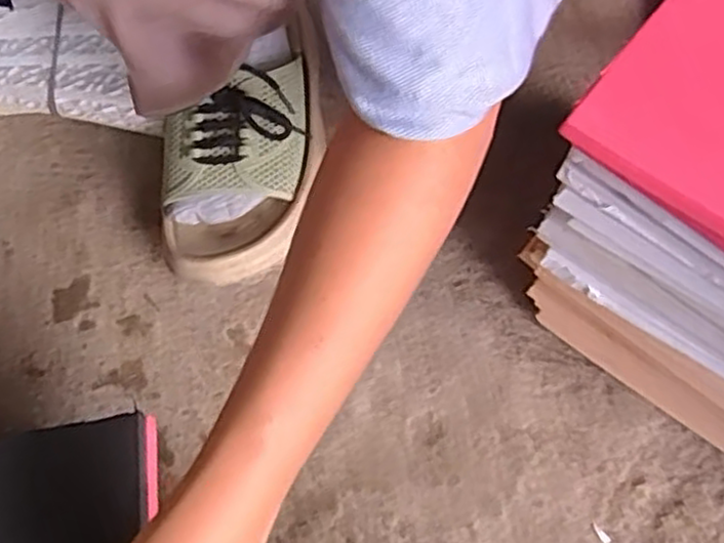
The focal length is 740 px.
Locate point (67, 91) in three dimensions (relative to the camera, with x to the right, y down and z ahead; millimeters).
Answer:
(-204, -126, 503)

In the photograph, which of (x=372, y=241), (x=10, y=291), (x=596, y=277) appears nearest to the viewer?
(x=372, y=241)

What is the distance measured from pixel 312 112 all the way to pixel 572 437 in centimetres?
28.0

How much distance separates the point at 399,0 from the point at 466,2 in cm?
2.3

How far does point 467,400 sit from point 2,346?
30.6 centimetres

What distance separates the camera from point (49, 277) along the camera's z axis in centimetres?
51.8

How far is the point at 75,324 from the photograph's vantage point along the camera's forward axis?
19.96 inches

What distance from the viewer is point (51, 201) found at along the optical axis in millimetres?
538

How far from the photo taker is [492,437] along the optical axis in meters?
0.483

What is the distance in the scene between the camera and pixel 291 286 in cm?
29.0

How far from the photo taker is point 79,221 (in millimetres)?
534

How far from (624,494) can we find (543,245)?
177mm

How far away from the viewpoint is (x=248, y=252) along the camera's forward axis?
48.6 centimetres

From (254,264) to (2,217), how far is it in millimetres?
196

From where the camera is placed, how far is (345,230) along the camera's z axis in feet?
0.900

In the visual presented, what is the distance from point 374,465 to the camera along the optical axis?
481 millimetres

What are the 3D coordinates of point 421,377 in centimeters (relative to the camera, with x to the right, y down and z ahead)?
(3.9, 6.5, 49.5)

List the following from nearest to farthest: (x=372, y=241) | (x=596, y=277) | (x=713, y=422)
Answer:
(x=372, y=241)
(x=596, y=277)
(x=713, y=422)

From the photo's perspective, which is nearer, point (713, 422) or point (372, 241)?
point (372, 241)

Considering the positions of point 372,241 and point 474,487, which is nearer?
point 372,241

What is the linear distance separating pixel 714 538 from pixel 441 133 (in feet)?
1.113

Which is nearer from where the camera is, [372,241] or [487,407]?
[372,241]

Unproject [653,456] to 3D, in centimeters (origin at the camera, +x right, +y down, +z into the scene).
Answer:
(18.1, 11.1, 48.0)
